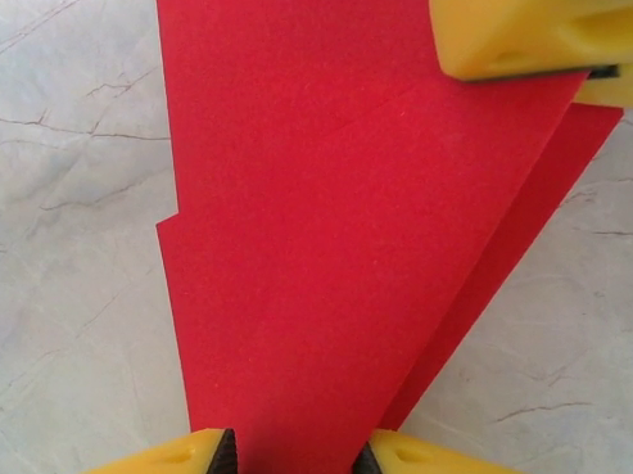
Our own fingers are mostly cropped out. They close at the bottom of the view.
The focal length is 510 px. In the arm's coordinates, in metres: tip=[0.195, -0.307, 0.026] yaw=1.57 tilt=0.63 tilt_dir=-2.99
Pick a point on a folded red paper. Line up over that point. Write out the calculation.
Folded red paper: at (322, 211)
Where the gripper would land: (295, 451)
Gap right in the image ≈ 0.007 m
Gap up in the image ≈ 0.046 m
Image right, in the arm's axes = (cos(yaw), sin(yaw)) = (cos(1.57), sin(1.57)) = (0.001, 1.000)
Image up, in the arm's axes = (-sin(yaw), cos(yaw)) = (-1.000, 0.001)
Move = gap right × image right + gap up × image up = 0.007 × (0.001, 1.000) + 0.046 × (-1.000, 0.001) = (-0.046, 0.007) m
Goal = tip + move = (0.195, -0.307) + (-0.046, 0.007) = (0.149, -0.300) m
Length of the move = √((-0.046)² + 0.007²) = 0.047 m
Already lined up (within 0.02 m)? 0.047 ≥ 0.02, so no
